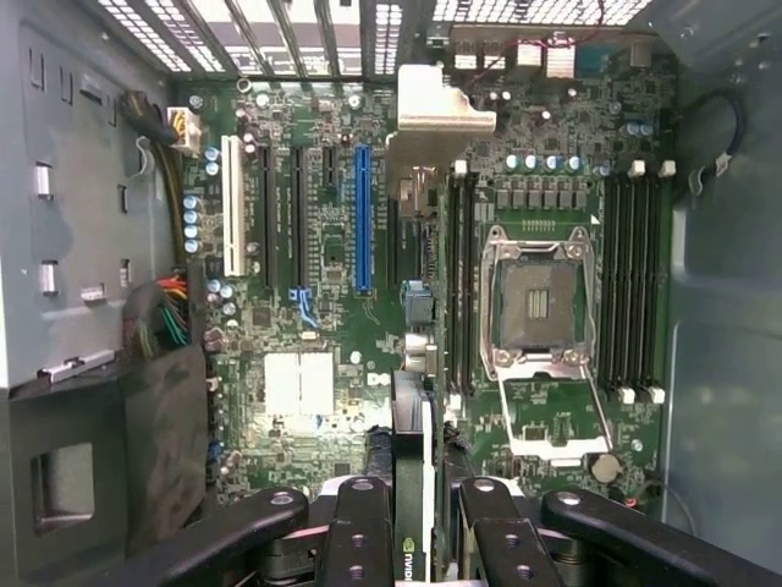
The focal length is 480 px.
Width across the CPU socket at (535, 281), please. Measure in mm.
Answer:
Close to 74 millimeters.
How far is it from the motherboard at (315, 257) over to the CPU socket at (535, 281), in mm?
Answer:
I get 145 millimeters.
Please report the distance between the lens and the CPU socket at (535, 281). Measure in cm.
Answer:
About 31.8 centimeters.
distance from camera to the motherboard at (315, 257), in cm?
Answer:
The camera is 31.3 centimeters from the motherboard at (315, 257).
